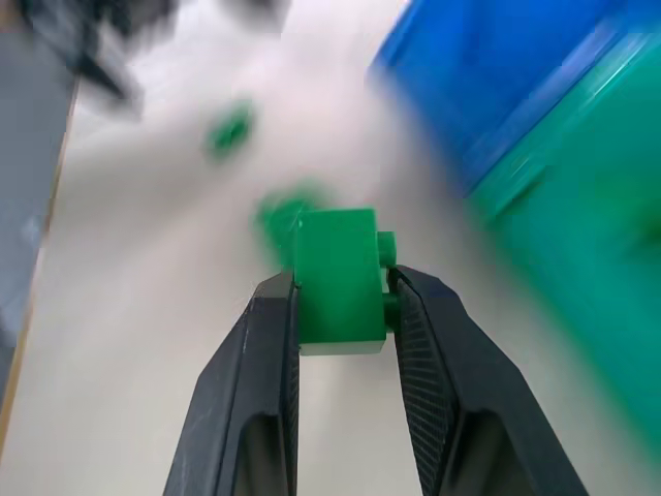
Input: How far apart are point (257,116) and point (482,148) in real space, point to point? Answer in inches.
Output: approx. 6.5 inches
Input: Distance from point (590,90) to point (42,296)? Answer in inches.
Output: approx. 9.9 inches
Input: please estimate depth for point (42,296)
Answer in inches.
Output: approx. 8.1 inches
Input: Tell me the distance from the viewpoint to point (287,474). Answer in inches.
Output: approx. 2.5 inches
Input: Which sits in front relative to the camera, point (482,148) or point (450,473)?
Output: point (450,473)
